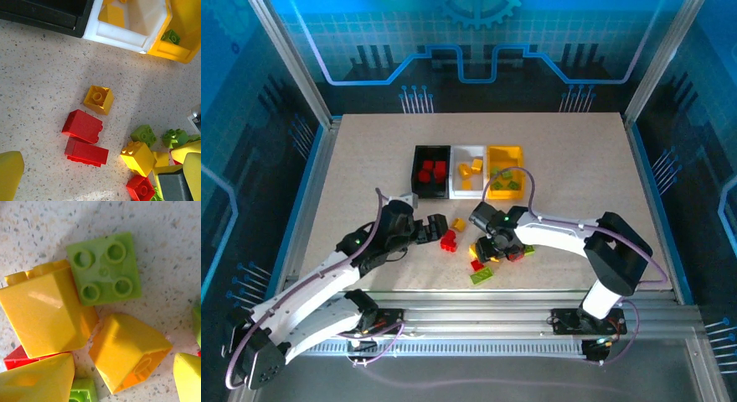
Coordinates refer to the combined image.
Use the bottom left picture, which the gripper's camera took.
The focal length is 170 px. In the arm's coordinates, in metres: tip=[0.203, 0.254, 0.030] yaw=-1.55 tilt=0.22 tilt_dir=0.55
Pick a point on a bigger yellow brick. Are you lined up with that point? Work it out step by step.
Bigger yellow brick: pixel (45, 309)
Where the gripper would land: (123, 362)
Gap right in the image ~ -0.034 m
Gap up in the image ~ 0.032 m
Image right, in the arm's axes = (cos(yaw), sin(yaw)) = (cos(-1.55), sin(-1.55)) = (0.021, -1.000)
Image up, in the arm's axes = (-sin(yaw), cos(yaw)) = (1.000, 0.021)
Move = gap right * image right + gap up * image up = -0.034 * (0.021, -1.000) + 0.032 * (1.000, 0.021) = (0.031, 0.035) m
Goal = tip + move = (0.203, 0.254) + (0.031, 0.035) = (0.234, 0.289) m
Distance to move = sqrt(0.031**2 + 0.035**2) = 0.047 m
Lined up (within 0.02 m)? 0.047 >= 0.02, so no
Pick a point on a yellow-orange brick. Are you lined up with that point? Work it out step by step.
Yellow-orange brick: pixel (127, 351)
Where the gripper would land: (123, 362)
Gap right in the image ~ 0.002 m
Gap up in the image ~ 0.009 m
Image right, in the arm's axes = (cos(yaw), sin(yaw)) = (cos(-1.55), sin(-1.55)) = (0.021, -1.000)
Image up, in the arm's axes = (-sin(yaw), cos(yaw)) = (1.000, 0.021)
Move = gap right * image right + gap up * image up = 0.002 * (0.021, -1.000) + 0.009 * (1.000, 0.021) = (0.009, -0.002) m
Goal = tip + move = (0.203, 0.254) + (0.009, -0.002) = (0.212, 0.252) m
Distance to move = sqrt(0.009**2 + (-0.002)**2) = 0.009 m
Lined up (within 0.02 m)? 0.009 < 0.02, so yes
